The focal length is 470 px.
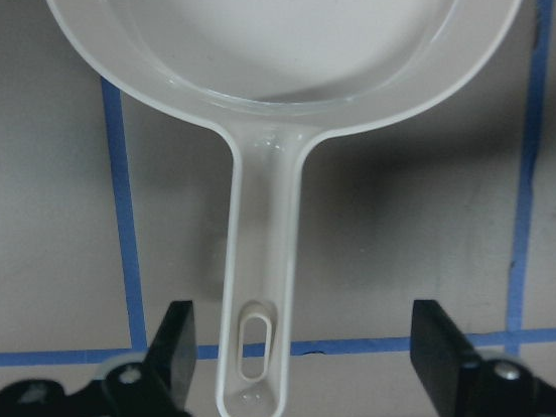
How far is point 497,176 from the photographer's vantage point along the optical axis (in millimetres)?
289

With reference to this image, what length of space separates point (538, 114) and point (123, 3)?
0.803 ft

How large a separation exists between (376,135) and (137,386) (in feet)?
0.726

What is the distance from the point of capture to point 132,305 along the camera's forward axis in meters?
0.295

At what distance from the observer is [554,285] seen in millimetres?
306

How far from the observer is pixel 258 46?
253 millimetres

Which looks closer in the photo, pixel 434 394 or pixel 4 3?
pixel 434 394

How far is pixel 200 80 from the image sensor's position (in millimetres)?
251

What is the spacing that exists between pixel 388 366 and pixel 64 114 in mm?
259

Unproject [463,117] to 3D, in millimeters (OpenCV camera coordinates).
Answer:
(111, -55, 281)

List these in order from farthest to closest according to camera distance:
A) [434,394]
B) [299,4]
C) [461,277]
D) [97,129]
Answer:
[461,277] → [97,129] → [299,4] → [434,394]

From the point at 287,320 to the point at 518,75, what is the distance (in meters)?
0.198

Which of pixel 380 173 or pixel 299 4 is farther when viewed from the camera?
pixel 380 173

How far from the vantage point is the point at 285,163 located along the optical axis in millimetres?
215

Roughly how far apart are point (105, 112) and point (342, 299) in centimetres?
18.7

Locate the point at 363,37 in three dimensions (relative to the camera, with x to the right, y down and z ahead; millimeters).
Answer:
(46, -92, 251)

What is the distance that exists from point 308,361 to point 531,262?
0.157m

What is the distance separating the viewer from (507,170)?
0.288 meters

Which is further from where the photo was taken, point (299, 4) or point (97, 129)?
point (97, 129)

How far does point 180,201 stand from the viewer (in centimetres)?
28.2

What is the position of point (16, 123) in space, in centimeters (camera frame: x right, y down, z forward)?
(-15.5, -5.0, 27.1)

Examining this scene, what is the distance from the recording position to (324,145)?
0.924 feet

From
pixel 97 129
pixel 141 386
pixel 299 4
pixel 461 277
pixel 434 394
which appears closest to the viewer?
pixel 141 386
